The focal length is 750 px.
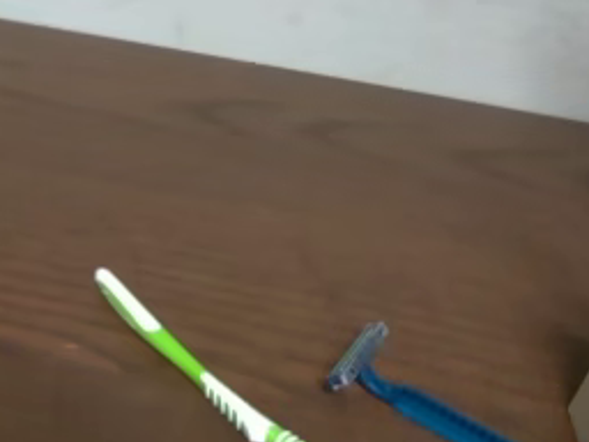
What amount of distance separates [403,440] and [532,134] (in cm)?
35.6

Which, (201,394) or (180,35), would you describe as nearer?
(201,394)

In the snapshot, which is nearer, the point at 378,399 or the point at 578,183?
the point at 378,399

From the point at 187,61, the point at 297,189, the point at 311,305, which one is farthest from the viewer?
the point at 187,61

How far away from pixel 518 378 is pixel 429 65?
319 mm

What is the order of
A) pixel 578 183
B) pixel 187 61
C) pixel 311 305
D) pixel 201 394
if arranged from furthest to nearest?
pixel 187 61 > pixel 578 183 > pixel 311 305 > pixel 201 394

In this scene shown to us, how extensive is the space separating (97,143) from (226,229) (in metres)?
0.11

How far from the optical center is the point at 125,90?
53.2 cm

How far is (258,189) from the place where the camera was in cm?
46.0

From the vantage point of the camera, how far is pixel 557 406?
0.36 m

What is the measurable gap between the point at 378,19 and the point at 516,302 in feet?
0.90

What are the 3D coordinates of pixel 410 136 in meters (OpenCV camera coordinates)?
(0.086, -0.063, 0.559)

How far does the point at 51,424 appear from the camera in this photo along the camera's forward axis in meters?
0.29

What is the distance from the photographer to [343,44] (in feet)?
1.98

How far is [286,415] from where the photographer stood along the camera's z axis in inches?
12.59

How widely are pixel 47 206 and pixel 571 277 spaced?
304 millimetres

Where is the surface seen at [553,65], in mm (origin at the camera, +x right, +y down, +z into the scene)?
(210, -127, 612)

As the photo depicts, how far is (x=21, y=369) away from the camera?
312 millimetres

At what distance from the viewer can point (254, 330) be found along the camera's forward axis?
358mm

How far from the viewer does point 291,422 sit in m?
0.32

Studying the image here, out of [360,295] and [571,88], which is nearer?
[360,295]

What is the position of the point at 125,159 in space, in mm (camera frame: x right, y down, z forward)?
(-105, -38, 458)

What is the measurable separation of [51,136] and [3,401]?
213mm
